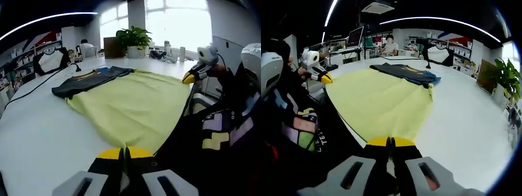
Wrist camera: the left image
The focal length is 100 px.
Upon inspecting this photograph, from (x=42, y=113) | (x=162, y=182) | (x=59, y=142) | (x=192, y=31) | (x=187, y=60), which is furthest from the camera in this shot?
(x=192, y=31)

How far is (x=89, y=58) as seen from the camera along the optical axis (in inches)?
99.11

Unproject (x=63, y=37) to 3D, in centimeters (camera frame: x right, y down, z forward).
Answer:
(-322.3, -301.3, 337.7)

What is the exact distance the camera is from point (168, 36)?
2.027 metres

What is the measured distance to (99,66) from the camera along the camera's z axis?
624mm

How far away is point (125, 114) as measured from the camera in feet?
0.586

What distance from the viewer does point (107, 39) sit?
3.095ft

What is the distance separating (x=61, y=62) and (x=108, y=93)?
3.517ft

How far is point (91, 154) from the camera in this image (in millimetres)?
108

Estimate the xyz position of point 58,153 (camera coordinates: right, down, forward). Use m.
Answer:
(-0.103, 0.079, 0.100)

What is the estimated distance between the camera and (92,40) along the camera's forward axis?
410.9cm

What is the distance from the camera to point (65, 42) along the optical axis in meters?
3.524

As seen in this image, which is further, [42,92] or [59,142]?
[42,92]

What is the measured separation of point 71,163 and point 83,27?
242.18 inches

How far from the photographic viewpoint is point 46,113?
0.586ft

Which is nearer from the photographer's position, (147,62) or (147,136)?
(147,136)

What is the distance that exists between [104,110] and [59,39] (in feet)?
17.570

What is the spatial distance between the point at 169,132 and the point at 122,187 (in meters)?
0.103

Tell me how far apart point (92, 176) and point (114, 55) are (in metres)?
1.147

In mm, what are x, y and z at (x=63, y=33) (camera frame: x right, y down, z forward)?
(-3230, -3263, 3319)

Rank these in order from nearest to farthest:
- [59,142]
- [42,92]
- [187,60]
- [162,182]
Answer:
[162,182] < [59,142] < [42,92] < [187,60]

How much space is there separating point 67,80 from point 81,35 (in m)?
5.475

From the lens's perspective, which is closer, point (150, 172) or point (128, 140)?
point (150, 172)
